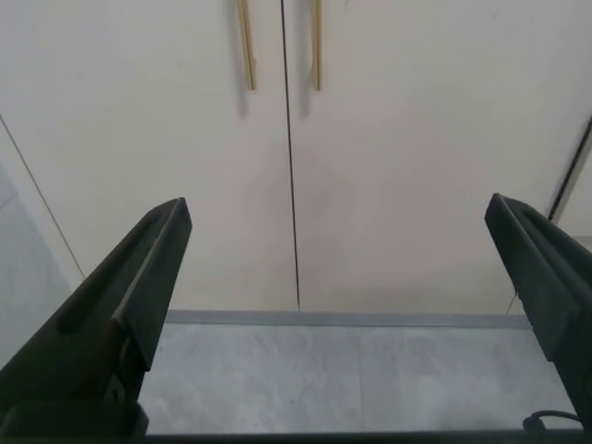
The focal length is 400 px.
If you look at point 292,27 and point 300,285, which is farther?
point 300,285

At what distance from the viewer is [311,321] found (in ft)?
2.726

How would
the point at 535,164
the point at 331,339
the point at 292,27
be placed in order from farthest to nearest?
the point at 331,339 → the point at 535,164 → the point at 292,27

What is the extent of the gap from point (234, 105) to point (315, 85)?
0.103 m

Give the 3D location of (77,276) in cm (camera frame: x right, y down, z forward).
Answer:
(-37.2, 9.4, 69.9)

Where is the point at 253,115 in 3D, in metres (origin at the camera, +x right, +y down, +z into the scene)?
(-0.051, -0.129, 0.493)

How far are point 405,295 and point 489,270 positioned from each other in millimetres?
141

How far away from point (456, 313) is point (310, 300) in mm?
264

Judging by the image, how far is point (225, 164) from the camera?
1.774 ft

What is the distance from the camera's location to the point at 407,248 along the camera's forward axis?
61.9 cm

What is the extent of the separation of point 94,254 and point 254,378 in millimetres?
358

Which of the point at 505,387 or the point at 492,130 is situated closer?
the point at 492,130

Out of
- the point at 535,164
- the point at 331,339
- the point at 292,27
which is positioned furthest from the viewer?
the point at 331,339

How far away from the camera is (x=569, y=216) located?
564mm

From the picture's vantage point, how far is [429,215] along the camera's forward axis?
57.6cm

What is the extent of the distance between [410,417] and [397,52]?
58.9 cm

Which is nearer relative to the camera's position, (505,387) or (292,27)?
(292,27)

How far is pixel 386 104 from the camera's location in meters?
0.474

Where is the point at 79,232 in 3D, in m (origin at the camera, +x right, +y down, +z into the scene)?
(-0.330, 0.016, 0.628)

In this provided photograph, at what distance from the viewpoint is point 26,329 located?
0.622m

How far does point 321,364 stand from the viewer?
30.50 inches

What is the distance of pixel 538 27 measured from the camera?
0.411 meters

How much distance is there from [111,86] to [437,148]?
15.74 inches
